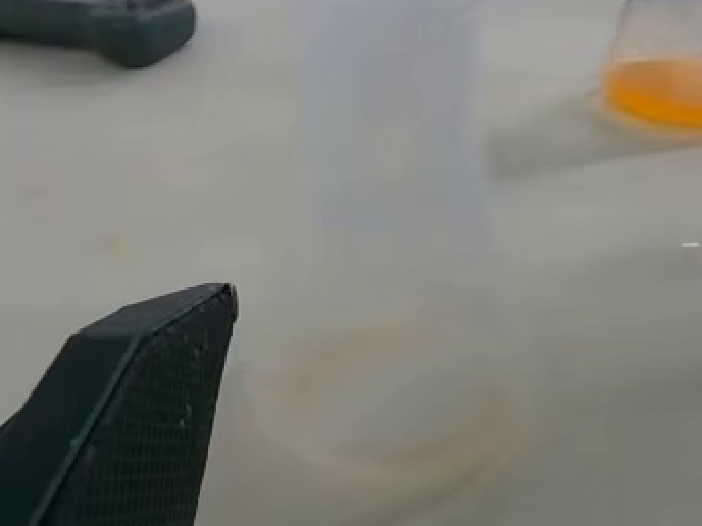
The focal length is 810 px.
> Which of the spot at pixel (656, 115) or the spot at pixel (47, 502) is the shorter distance from the camera?
the spot at pixel (47, 502)
> Depth reading at the spot at pixel (435, 516)? Measure in cm.
20.9 centimetres
> From the camera, how far is the spot at pixel (654, 115)? Measure in cm.
40.3 centimetres
> Tell me the distance from the camera to the spot at pixel (47, 504). Measure in cm.
6.0 centimetres
> Now find how far the spot at pixel (47, 504) is from the spot at pixel (654, 115). Measure in cm.
39.9 centimetres
> How far does the spot at pixel (82, 394) lie from the point of view of this shot? Measure in cm.
7.0 centimetres
> Find the distance between the spot at pixel (52, 486) and the camera. Measure in cm.
6.1 centimetres
> Please estimate how far the spot at pixel (656, 115) lies from the spot at pixel (47, 502). Measure in cm.
39.8 centimetres
